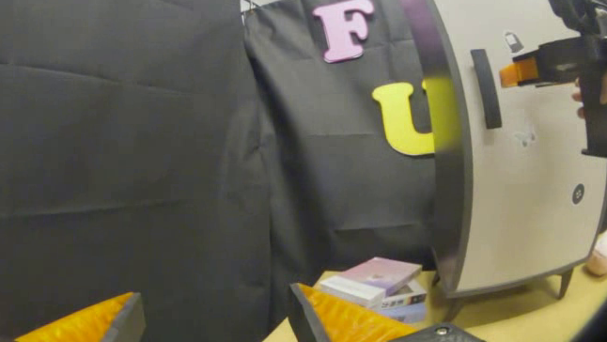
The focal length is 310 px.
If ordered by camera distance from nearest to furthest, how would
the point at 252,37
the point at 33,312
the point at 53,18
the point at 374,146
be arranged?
the point at 33,312
the point at 53,18
the point at 374,146
the point at 252,37

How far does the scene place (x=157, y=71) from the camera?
828 mm

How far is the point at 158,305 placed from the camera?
75.9cm

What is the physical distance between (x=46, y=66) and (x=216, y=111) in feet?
2.21

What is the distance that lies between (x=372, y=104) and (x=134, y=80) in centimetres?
92.0

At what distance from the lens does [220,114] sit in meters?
1.12

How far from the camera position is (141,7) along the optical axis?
2.497 ft

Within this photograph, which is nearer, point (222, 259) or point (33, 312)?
point (33, 312)

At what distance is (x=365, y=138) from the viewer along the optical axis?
1202mm

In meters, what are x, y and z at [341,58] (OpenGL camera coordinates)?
(0.202, 0.568, -1.296)

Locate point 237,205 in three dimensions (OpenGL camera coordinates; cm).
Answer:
(-25.0, -15.3, -113.6)

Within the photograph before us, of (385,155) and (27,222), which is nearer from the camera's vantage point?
(27,222)

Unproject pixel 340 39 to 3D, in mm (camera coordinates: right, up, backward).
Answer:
(214, 683, -1304)

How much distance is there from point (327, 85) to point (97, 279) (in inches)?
47.17

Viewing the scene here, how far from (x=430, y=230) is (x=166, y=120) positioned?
105.8cm

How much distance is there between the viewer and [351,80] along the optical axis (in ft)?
4.13

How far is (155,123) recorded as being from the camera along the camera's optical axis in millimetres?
812

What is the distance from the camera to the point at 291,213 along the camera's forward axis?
1.28 m

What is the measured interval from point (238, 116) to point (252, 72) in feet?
1.10

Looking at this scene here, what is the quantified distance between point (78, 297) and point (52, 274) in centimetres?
10.3

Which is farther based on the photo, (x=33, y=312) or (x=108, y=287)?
(x=108, y=287)

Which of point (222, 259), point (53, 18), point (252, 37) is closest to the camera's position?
point (53, 18)

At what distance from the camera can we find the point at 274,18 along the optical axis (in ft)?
4.58
